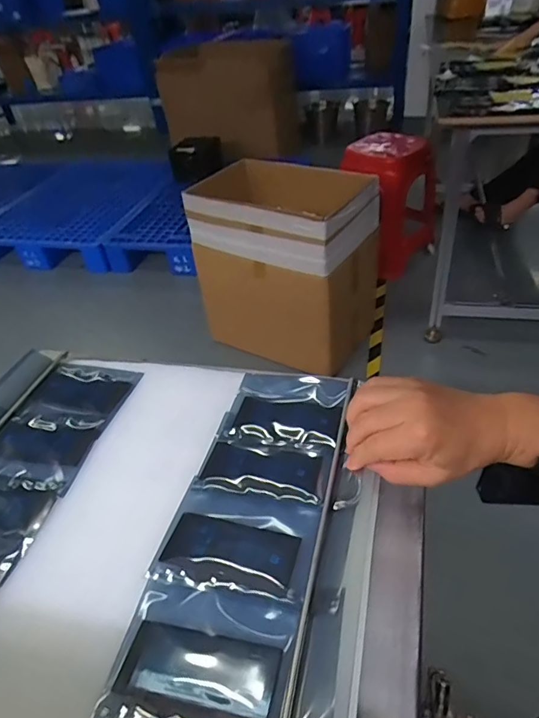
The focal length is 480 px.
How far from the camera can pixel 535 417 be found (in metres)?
0.355

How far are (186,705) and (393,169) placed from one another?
6.208 ft

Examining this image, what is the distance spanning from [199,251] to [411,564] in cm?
128.4

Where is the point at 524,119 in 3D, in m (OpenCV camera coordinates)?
(0.630, -0.590, 1.169)

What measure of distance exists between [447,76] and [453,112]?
0.378 meters

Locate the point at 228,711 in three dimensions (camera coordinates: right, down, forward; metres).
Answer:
(-0.025, 0.212, 0.278)

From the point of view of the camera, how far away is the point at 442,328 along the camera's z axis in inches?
65.26

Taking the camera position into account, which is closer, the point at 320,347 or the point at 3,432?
the point at 3,432

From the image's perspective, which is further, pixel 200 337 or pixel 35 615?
pixel 200 337

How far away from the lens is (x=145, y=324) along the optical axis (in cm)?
246.8

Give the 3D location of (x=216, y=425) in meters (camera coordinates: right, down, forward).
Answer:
(-0.051, 0.065, 0.462)

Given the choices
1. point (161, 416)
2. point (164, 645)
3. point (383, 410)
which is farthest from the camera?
point (161, 416)

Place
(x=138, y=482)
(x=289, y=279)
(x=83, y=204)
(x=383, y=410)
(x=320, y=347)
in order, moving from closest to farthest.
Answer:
(x=383, y=410)
(x=138, y=482)
(x=289, y=279)
(x=320, y=347)
(x=83, y=204)

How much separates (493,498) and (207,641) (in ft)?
0.829

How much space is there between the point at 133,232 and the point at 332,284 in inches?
47.88

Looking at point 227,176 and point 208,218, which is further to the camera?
point 227,176

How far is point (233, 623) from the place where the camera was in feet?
1.046

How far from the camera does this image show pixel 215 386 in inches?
19.74

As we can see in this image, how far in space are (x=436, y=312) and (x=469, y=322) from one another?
126 mm

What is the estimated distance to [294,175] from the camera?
160.3cm

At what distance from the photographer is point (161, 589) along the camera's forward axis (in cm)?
33.9

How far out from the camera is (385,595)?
35.0 centimetres

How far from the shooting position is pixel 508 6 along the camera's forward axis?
206.7 centimetres
